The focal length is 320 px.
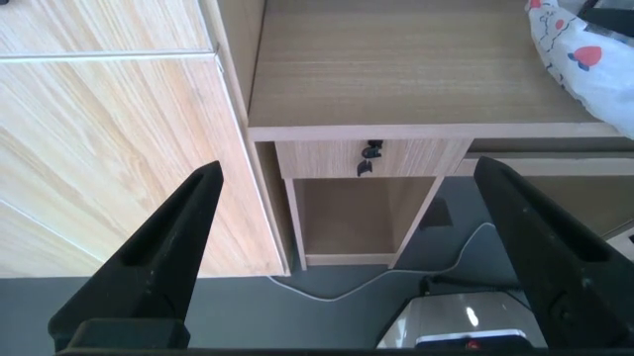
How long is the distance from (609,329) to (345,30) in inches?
21.60

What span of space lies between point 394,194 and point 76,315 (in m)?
0.90

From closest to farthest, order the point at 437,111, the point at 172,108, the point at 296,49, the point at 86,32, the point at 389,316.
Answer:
1. the point at 86,32
2. the point at 172,108
3. the point at 437,111
4. the point at 296,49
5. the point at 389,316

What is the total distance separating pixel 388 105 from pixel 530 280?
374 mm

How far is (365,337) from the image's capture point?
3.060 feet

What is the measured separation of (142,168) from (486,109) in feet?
1.66

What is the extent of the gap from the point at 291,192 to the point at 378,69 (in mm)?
270

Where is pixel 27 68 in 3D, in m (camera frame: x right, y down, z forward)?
(-0.306, -0.125, 0.341)

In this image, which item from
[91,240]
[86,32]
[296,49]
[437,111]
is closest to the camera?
[86,32]

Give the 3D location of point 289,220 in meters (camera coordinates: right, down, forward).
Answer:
(-0.074, 0.089, 0.864)

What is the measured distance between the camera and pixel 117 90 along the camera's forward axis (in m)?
0.37

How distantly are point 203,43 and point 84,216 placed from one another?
0.51 m

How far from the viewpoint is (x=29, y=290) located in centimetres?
105.8

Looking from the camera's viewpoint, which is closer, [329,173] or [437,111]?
[437,111]

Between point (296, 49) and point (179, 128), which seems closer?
point (179, 128)

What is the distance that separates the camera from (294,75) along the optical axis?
47.5 cm

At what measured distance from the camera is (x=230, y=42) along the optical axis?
349 millimetres

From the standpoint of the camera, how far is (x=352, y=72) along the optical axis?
0.48 metres

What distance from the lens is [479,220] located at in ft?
3.71

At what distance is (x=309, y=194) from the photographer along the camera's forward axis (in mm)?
1051

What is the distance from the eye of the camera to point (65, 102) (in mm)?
380

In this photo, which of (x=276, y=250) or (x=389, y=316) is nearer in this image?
(x=276, y=250)

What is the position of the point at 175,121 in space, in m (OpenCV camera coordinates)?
(-0.179, -0.083, 0.411)
